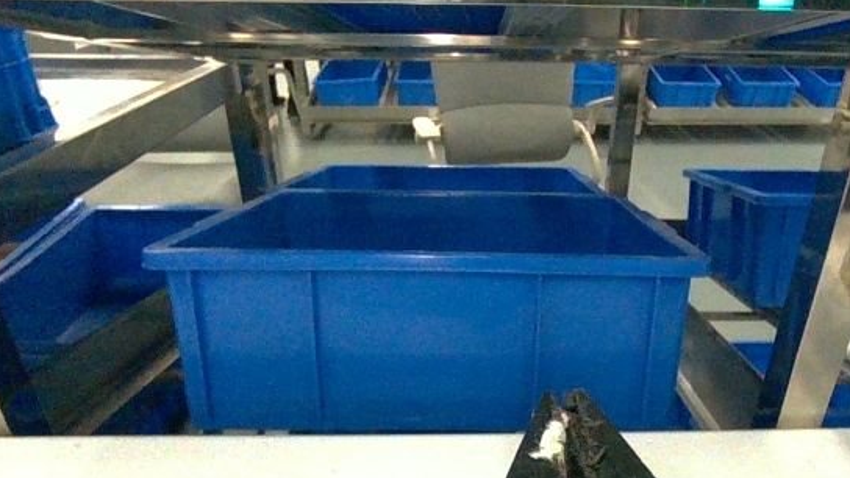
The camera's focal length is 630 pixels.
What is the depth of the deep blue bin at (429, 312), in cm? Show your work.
Physical size ≈ 42.5 cm
Edge pixels: (174, 308), (682, 317)
Apparent size = √((682 - 174)² + (317 - 308)²) = 508 px
Distance from the camera = focal length · physical size / apparent size = 630 · 42.5 / 508 = 52.7 cm
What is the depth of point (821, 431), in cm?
49.5
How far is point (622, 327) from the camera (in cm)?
53.8
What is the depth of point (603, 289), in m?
0.53
